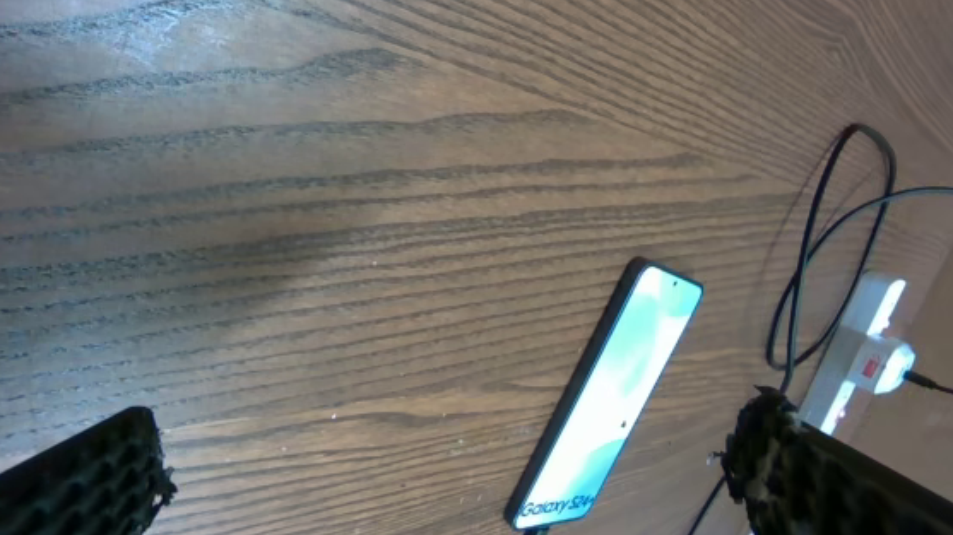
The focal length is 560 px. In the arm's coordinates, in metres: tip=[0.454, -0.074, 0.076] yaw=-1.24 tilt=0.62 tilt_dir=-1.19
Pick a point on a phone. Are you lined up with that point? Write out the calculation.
Phone: pixel (656, 298)
Where the gripper would land if lowered straight down: (259, 261)
Offset right in the picture ≈ 0.193 m
Offset up in the picture ≈ -0.072 m
Picture right, in the arm's axes = (cos(yaw), sin(yaw)) = (cos(-1.24), sin(-1.24)) = (0.325, -0.946)
Picture up, in the arm's axes = (-sin(yaw), cos(yaw)) = (0.946, 0.325)
Move = offset right × picture right + offset up × picture up = 0.193 × (0.325, -0.946) + (-0.072) × (0.946, 0.325) = (-0.005, -0.206) m
Target = tip + move = (0.454, -0.074) + (-0.005, -0.206) = (0.449, -0.280) m
Length of the move = √((-0.005)² + (-0.206)²) = 0.206 m
Lined up (within 0.02 m)? 0.206 ≥ 0.02, so no
